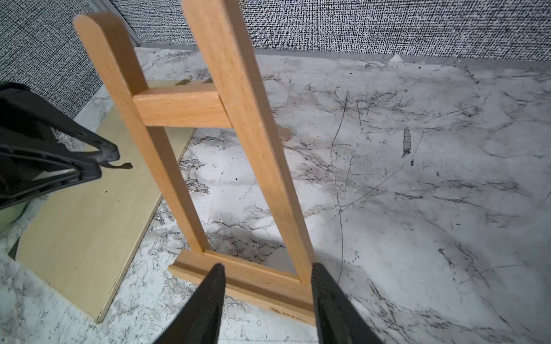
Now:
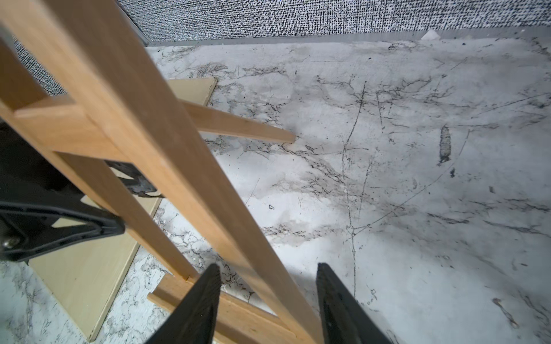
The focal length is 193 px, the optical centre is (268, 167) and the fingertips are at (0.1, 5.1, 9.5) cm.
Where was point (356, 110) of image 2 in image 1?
[341, 114]
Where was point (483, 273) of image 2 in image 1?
[432, 232]
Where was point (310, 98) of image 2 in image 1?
[303, 103]
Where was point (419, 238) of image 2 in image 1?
[389, 210]
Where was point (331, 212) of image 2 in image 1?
[323, 195]
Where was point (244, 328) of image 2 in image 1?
[257, 282]
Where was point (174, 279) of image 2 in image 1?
[191, 253]
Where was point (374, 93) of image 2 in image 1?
[355, 101]
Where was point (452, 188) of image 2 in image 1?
[412, 174]
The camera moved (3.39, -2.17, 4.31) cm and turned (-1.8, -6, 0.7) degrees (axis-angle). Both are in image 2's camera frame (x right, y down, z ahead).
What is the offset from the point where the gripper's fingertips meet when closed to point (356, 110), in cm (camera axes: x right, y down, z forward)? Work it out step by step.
In image 1: (341, 114)
Lens distortion: small
Without the rotation = (341, 114) rotated by (1.8, 6, -0.7) degrees = (365, 104)
Shift in x = 365 - 356 = 9 px, too small to triangulate
Depth by eye ≈ 26.5 cm
Right of the camera ≈ 12.2 cm
Down from the camera ≈ -7.3 cm
Offset = (right, down, depth) - fingertips = (12.2, -7.3, 26.5) - (0.1, 5.1, 9.5) = (12.1, -12.4, 17.0) cm
Between the fingers? no
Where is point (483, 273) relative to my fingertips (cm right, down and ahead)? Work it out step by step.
In image 1: (432, 232)
Lens distortion: small
Without the rotation = (432, 232) rotated by (1.8, 6, -0.7) degrees = (469, 229)
Shift in y = 229 - 273 = -44 px
Pixels from centre = 229 - 167 = 62 px
Depth = (focal length · move down - pixels from centre · move ahead) / shift = (193 · (-2.17) - 62 · 4.31) / (-44) = (-418.81 - 267.22) / (-44) = -686.03 / (-44) = 15.6 cm
Right of the camera ≈ 17.5 cm
Down from the camera ≈ 8.0 cm
Offset = (right, down, depth) - fingertips = (17.5, 8.0, 15.6) - (0.1, 5.1, 9.5) = (17.4, 2.9, 6.1) cm
Between the fingers? no
